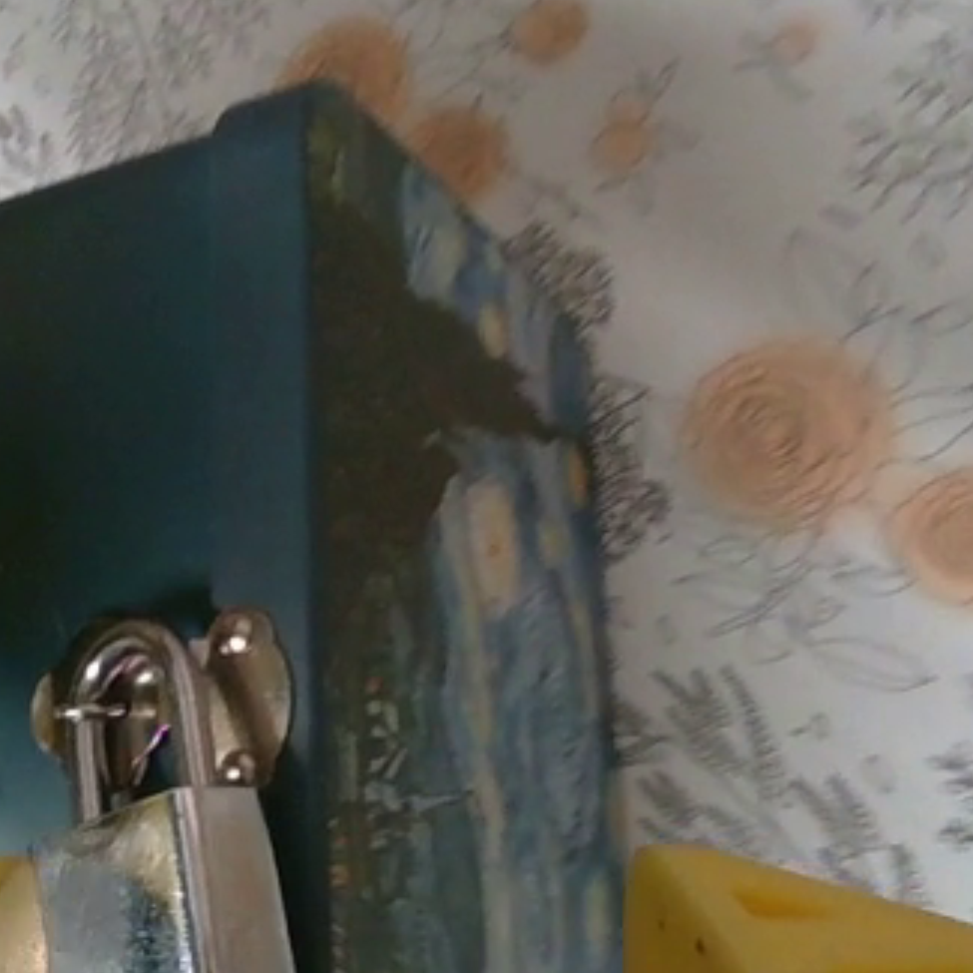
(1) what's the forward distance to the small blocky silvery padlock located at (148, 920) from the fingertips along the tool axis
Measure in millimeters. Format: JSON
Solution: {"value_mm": 23}
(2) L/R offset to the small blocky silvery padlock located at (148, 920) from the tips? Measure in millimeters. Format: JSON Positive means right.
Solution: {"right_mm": -19}
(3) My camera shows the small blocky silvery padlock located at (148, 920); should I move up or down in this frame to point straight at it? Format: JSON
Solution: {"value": "down"}
